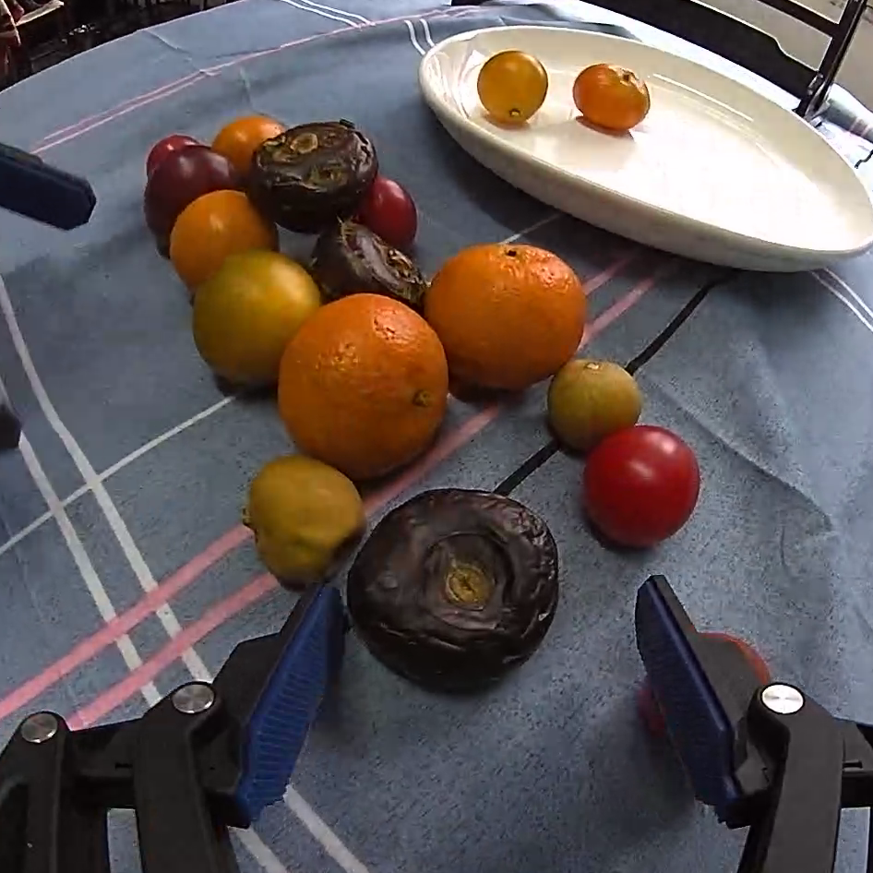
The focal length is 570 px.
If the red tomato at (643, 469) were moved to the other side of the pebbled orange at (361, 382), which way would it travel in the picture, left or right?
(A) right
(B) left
B
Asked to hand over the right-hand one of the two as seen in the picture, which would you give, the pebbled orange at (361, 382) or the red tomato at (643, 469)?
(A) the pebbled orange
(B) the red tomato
B
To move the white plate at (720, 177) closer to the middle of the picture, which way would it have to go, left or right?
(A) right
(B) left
B
